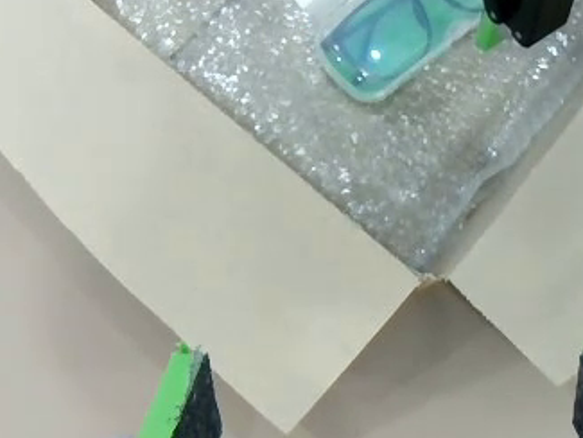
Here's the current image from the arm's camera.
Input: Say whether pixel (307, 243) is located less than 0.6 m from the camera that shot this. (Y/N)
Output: Y
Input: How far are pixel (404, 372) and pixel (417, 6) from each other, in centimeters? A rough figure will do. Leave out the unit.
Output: 23
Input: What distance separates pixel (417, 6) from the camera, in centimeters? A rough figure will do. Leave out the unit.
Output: 38
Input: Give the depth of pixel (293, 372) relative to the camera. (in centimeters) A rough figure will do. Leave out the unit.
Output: 34
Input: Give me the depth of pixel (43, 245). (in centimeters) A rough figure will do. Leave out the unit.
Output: 43
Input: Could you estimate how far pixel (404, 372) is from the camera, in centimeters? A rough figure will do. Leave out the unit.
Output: 39
